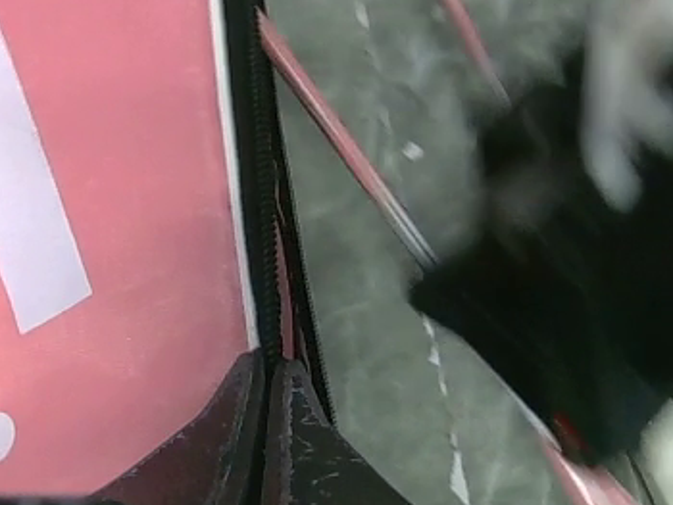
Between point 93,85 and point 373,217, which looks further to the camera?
point 373,217

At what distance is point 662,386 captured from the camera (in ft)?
0.522

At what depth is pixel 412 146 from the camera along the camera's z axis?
0.305 meters

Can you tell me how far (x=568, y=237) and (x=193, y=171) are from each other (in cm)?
9.7

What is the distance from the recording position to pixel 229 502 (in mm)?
77

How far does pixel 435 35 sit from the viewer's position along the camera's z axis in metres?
0.306

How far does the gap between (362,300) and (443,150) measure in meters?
0.069

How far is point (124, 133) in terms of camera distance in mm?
199

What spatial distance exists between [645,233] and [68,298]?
141mm

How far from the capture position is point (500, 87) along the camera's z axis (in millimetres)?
315

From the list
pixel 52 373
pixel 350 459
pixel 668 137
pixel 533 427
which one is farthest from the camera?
pixel 533 427

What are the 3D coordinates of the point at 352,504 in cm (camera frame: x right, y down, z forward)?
(0.2, 2.6, 7.7)

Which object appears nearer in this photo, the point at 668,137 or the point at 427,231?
the point at 668,137

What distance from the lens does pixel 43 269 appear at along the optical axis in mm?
196

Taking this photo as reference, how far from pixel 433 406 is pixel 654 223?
178 mm

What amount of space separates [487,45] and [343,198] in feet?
0.289

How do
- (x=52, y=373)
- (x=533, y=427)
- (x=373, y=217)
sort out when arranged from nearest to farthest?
(x=52, y=373)
(x=373, y=217)
(x=533, y=427)

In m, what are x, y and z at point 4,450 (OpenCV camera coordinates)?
(-0.090, 0.054, 0.197)

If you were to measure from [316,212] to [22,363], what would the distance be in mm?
132

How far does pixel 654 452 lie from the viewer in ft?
1.057

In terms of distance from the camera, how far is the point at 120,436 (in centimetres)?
20.0

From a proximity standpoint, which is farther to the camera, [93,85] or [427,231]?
[427,231]

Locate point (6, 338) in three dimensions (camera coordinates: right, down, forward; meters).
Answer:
(-0.088, 0.023, 0.196)
